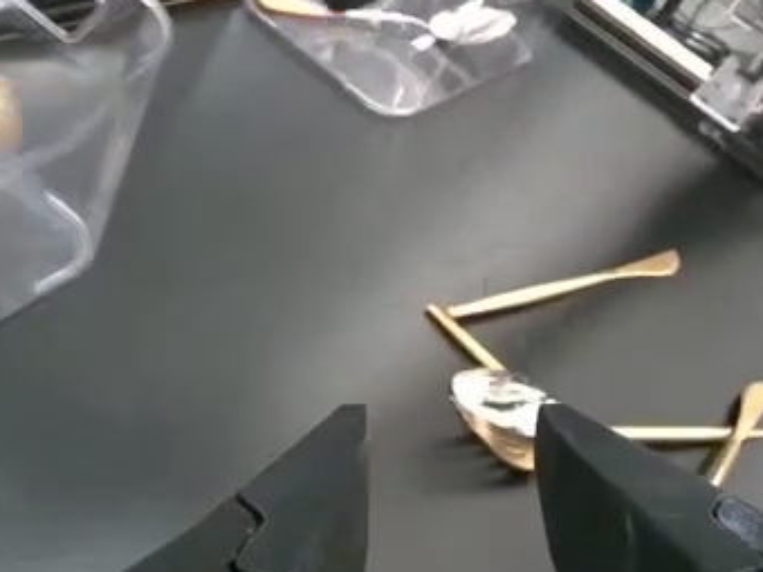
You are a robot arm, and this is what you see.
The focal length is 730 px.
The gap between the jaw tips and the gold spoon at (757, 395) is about 37.6cm.
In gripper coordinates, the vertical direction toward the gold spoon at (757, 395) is down.
